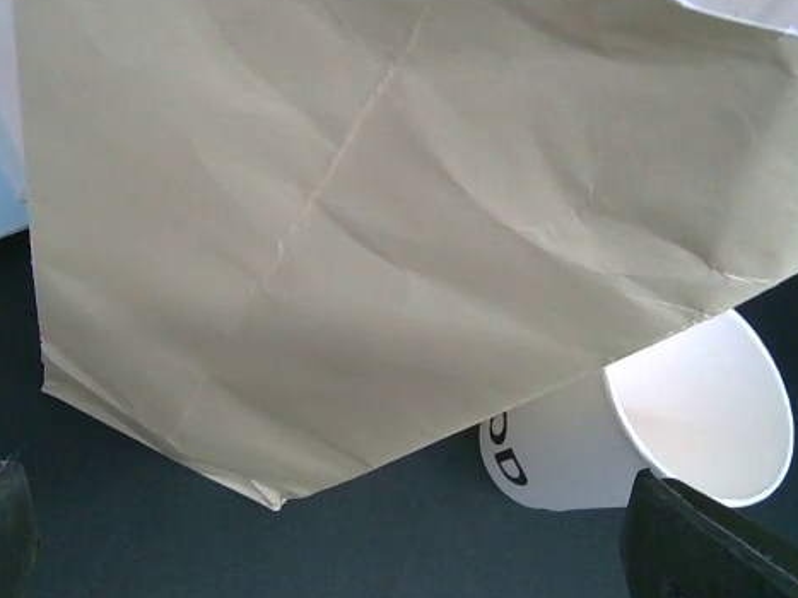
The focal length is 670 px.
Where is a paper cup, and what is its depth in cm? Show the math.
Pixel: (694, 410)
Edges: (525, 505), (784, 387)
Span in the image = √((784 − 525)² + (505 − 387)²) = 285 px
Real span ≈ 11.9 cm
Depth = focal length × real span / span in the image = 670 × 11.9 / 285 = 28.0 cm
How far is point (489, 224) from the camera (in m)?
0.10
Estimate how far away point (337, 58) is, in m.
0.09
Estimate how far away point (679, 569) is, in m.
0.08
